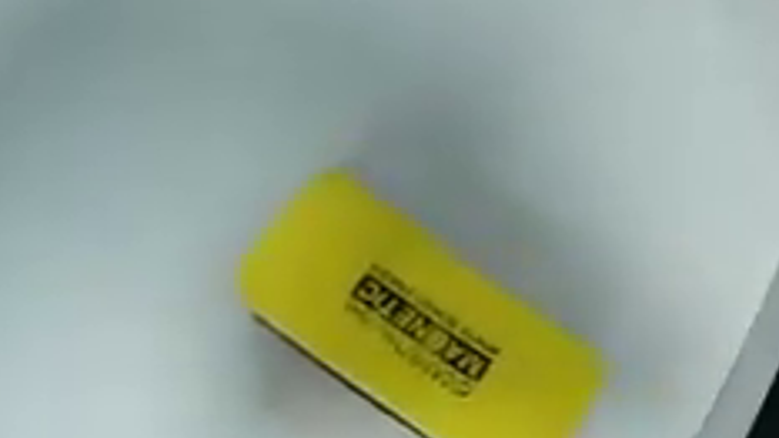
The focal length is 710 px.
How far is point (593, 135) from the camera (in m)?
0.262
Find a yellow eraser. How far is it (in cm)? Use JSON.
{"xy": [342, 275], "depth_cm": 20.3}
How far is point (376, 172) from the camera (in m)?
0.240
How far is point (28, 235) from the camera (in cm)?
20.8
